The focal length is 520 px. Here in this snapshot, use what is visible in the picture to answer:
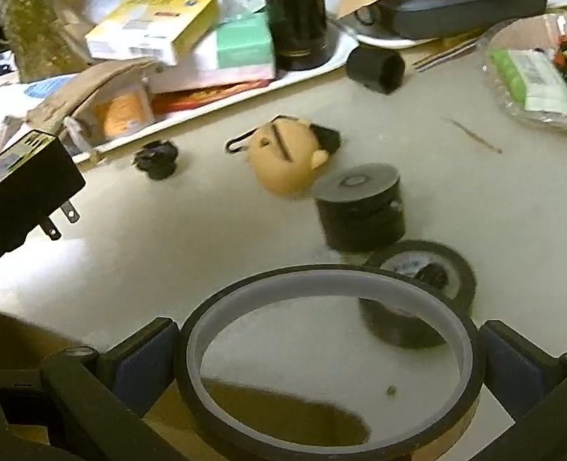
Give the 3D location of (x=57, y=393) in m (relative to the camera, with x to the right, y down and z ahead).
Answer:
(-0.037, 0.026, 0.077)

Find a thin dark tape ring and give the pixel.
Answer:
(267,438)

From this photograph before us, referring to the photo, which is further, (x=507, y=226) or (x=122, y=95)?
(x=122, y=95)

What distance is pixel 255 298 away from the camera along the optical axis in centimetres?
14.4

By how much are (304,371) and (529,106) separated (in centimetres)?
30.1

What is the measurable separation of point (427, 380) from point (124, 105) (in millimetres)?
365

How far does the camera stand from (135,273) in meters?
0.388

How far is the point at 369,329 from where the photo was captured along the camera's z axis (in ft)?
1.045

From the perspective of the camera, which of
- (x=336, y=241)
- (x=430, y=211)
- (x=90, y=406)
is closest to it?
(x=90, y=406)

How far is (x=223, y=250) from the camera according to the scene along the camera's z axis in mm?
391

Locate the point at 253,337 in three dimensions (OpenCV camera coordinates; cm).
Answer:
(-1.9, 6.7, 33.0)

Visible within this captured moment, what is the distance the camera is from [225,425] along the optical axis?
0.100 meters

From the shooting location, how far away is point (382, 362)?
30.0cm

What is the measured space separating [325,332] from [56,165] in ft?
0.615

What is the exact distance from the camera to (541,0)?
1.712 ft

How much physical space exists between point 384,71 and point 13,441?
497 mm

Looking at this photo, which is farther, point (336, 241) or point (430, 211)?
point (430, 211)

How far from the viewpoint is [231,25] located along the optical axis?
540 mm
